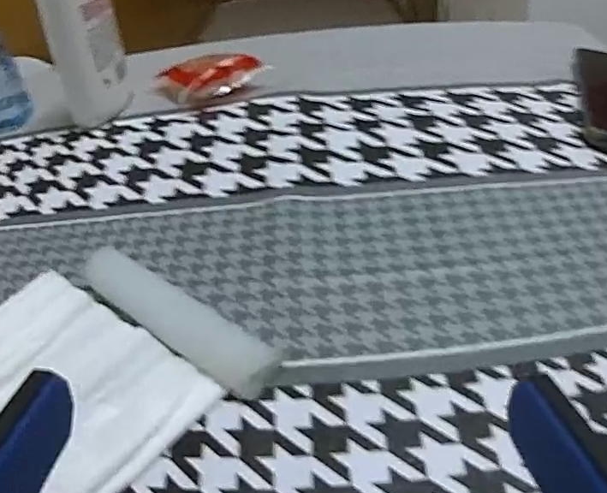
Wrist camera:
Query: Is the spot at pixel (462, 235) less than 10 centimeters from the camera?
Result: no
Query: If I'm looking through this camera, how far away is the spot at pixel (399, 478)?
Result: From where the picture was taken, the spot at pixel (399, 478) is about 15.3 centimeters away.
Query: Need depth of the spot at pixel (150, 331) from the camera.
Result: The spot at pixel (150, 331) sits 20.7 centimeters from the camera.
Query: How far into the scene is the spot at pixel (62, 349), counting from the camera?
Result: The spot at pixel (62, 349) lies at roughly 19.9 centimeters from the camera.
